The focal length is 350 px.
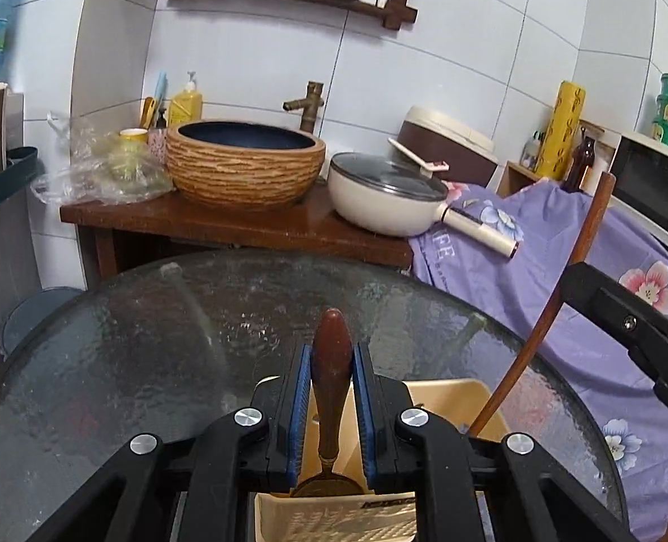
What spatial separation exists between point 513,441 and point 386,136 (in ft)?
3.572

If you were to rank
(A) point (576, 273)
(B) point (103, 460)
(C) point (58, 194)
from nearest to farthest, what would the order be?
(A) point (576, 273) < (B) point (103, 460) < (C) point (58, 194)

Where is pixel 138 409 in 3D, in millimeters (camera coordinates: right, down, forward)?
(-194, 139, 284)

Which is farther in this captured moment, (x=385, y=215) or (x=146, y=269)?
(x=385, y=215)

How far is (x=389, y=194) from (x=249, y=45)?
649mm

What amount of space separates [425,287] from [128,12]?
3.233 ft

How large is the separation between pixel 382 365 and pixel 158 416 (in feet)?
0.888

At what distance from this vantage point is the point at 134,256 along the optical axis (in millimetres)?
747

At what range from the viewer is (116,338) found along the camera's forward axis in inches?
13.78

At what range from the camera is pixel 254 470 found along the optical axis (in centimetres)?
6.6

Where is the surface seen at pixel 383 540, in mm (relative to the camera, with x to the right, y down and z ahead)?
(39, 213, 209)

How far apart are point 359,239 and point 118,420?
560mm

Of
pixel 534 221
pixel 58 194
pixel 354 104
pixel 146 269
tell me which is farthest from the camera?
pixel 354 104

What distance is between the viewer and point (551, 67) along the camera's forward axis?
92.1 cm

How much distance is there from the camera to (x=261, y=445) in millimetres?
73

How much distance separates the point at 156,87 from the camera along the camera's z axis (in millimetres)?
814

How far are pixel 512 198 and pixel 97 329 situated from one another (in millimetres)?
1092

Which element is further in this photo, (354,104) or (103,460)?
(354,104)

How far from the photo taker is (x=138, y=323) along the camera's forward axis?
38.3cm

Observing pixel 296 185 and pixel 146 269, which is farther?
pixel 296 185

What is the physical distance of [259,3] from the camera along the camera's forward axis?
0.767 metres

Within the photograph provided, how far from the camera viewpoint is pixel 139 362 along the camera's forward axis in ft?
1.096

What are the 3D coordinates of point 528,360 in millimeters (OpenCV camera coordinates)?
(88, 41, 136)
